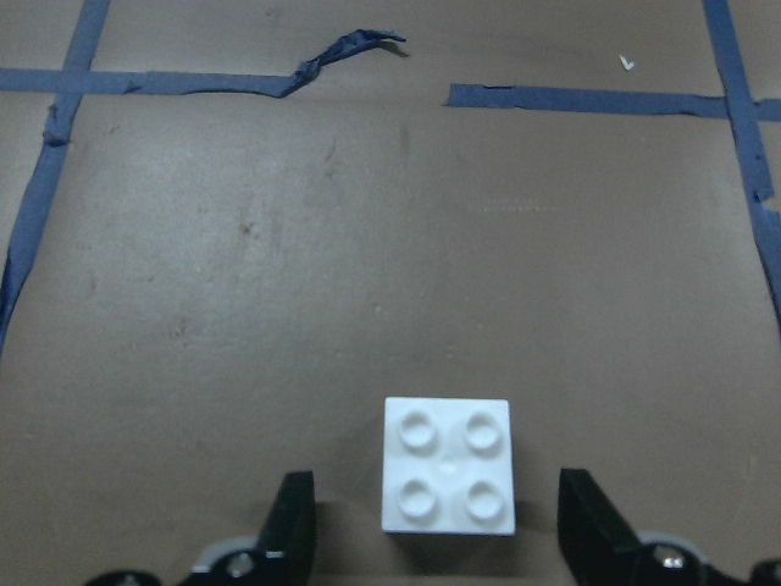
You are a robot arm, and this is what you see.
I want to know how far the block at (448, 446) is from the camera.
141 mm.
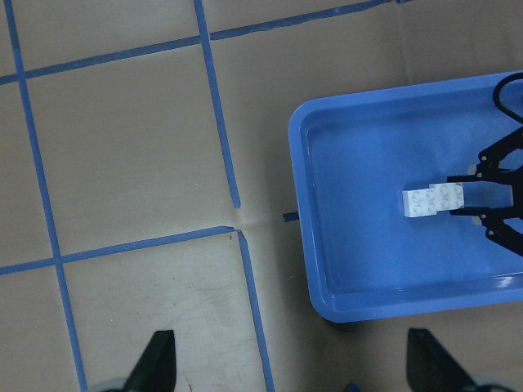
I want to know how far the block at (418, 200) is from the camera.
451 mm.
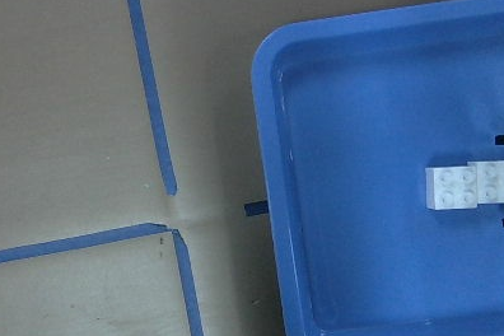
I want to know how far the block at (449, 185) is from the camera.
448 mm.
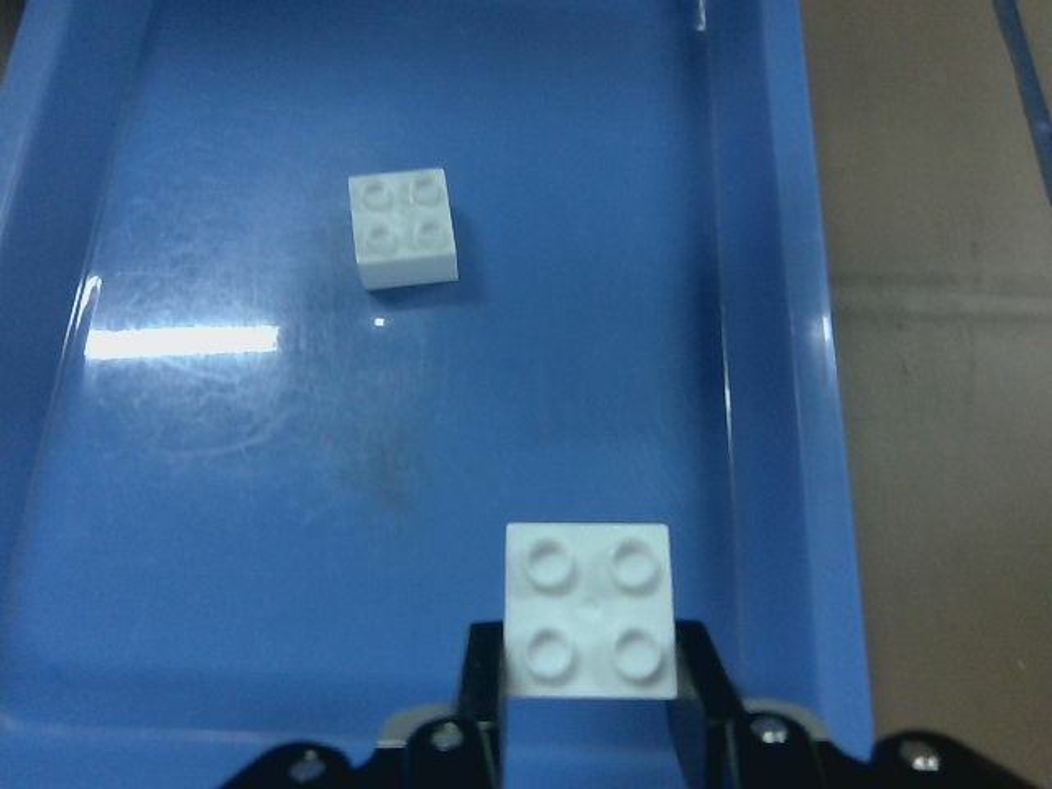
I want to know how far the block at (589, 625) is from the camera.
141 mm.
